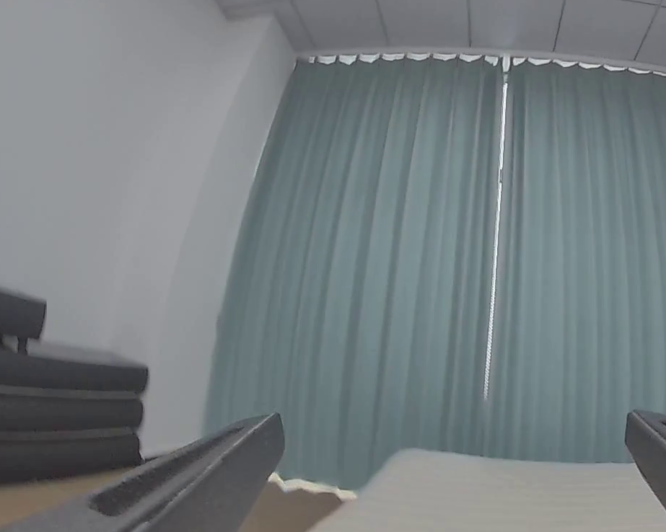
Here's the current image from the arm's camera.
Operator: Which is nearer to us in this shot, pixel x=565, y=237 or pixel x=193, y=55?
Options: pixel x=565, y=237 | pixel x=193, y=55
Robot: pixel x=565, y=237
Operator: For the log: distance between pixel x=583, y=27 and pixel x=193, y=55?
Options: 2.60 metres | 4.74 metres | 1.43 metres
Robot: 2.60 metres
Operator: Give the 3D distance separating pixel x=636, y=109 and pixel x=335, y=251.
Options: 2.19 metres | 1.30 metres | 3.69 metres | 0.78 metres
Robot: 2.19 metres
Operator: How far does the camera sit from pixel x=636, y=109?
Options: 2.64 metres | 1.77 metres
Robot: 1.77 metres
